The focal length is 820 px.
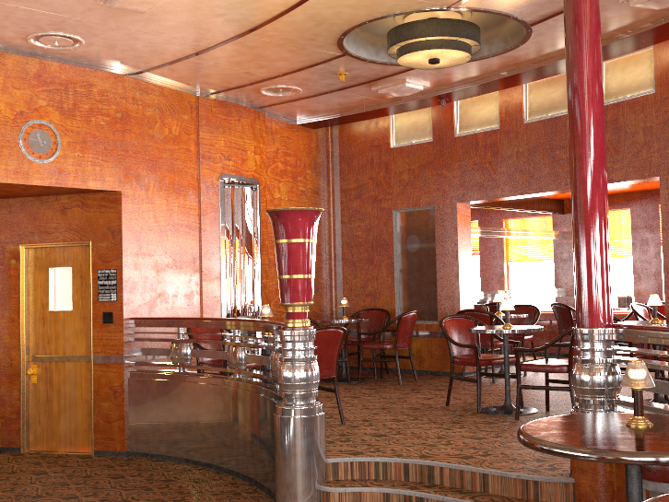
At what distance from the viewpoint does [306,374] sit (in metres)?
5.17

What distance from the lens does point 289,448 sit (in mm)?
5117

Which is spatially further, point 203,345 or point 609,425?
point 203,345

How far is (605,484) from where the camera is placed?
448 centimetres

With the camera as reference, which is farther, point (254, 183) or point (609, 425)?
point (254, 183)

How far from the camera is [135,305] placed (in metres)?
7.74

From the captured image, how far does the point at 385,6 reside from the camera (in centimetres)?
612

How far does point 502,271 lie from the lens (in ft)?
34.6

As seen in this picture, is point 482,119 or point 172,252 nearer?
point 172,252

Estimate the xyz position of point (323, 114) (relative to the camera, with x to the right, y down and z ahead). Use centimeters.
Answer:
(-13, -167, 999)

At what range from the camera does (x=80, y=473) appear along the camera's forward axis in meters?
6.91

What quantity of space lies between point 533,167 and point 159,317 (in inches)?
168

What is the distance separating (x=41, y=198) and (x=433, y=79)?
4061mm

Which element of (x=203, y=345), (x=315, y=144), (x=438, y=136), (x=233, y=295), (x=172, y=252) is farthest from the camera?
(x=315, y=144)

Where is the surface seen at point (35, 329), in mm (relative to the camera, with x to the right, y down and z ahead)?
(-2897, 758, 7979)

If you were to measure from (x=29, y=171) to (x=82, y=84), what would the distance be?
38.2 inches

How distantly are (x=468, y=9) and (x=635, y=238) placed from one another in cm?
581

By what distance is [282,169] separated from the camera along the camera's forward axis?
999cm

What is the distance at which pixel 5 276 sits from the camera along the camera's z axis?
800 cm

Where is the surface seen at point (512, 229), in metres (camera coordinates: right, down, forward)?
(2.35, -0.28, 10.72)

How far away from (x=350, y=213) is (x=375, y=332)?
86.3 inches

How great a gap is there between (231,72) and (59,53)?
1.59m

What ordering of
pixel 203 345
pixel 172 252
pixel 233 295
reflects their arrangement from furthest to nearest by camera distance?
1. pixel 233 295
2. pixel 172 252
3. pixel 203 345
